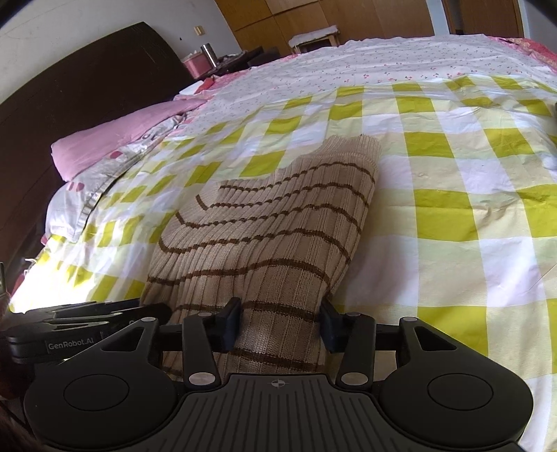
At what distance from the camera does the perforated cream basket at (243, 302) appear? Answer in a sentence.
I'd need a view that shows the perforated cream basket, and this one doesn't.
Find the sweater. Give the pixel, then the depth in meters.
(272, 223), 0.178m
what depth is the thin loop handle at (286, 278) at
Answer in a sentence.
I don't see the thin loop handle anywhere in the frame.
